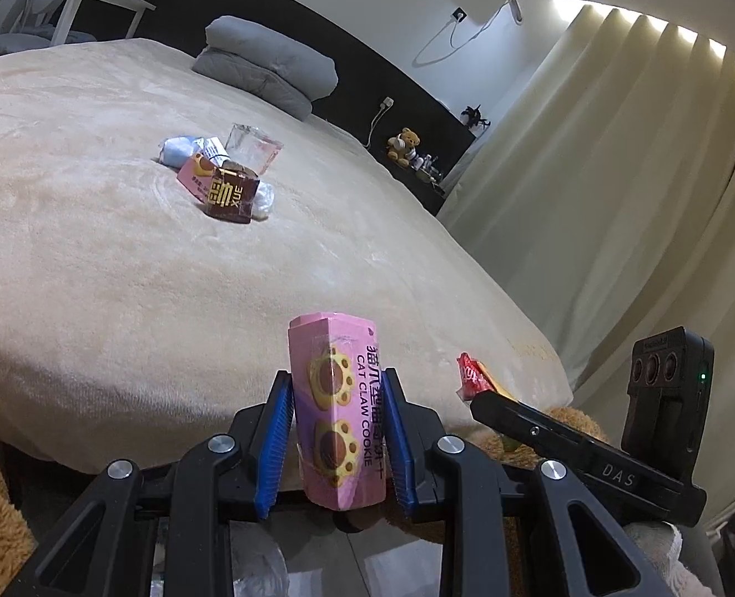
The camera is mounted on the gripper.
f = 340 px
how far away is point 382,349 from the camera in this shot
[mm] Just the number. 347
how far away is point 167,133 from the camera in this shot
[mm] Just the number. 392
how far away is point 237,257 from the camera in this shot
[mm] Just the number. 289
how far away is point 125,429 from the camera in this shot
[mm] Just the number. 177
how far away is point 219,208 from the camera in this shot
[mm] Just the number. 313
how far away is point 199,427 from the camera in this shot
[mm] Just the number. 206
